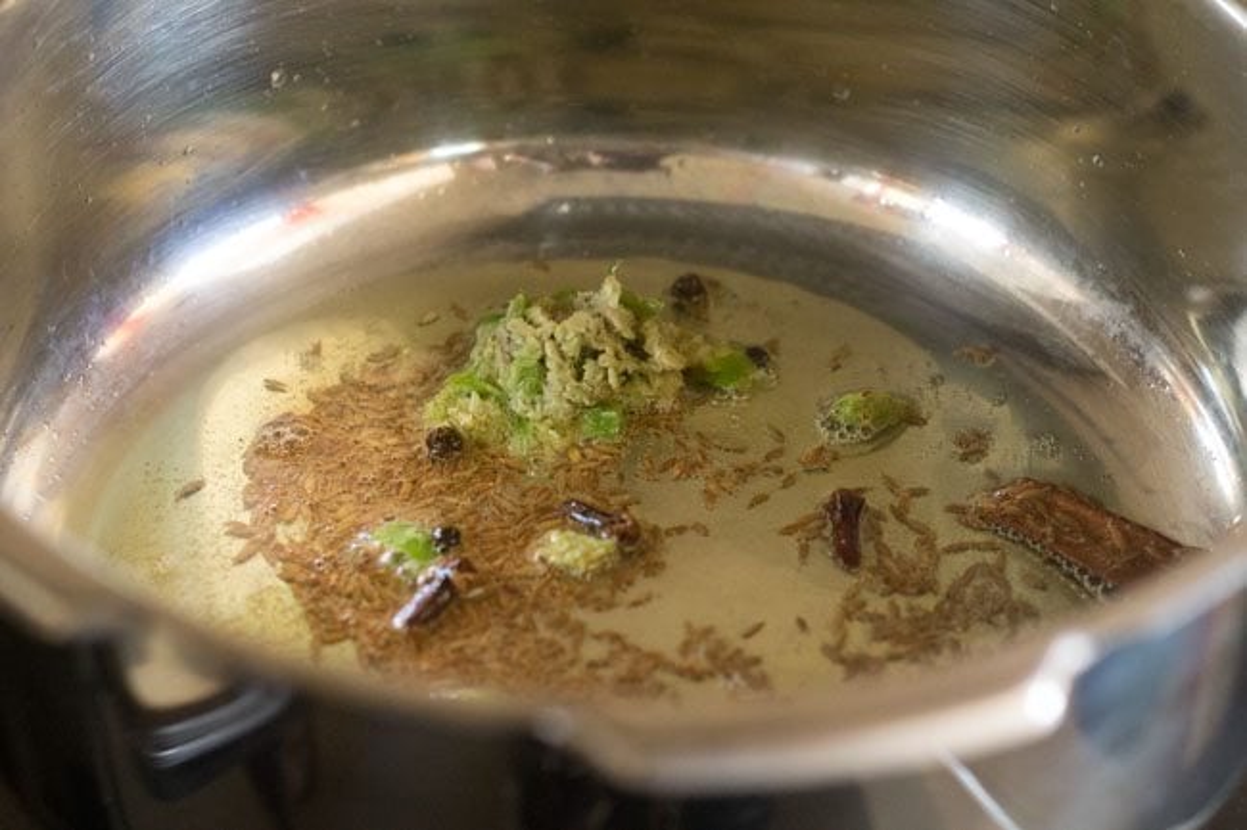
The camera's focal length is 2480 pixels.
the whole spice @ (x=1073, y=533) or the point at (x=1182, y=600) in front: The point at (x=1182, y=600).
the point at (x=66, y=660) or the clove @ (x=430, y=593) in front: The point at (x=66, y=660).
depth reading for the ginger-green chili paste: 45.2 cm.
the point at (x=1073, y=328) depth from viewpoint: 48.7 cm.
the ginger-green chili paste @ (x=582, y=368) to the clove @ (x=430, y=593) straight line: 5.8 cm.
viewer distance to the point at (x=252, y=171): 50.6 cm.
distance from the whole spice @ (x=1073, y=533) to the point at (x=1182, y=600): 9.9 cm.
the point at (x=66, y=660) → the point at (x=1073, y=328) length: 22.2 cm.
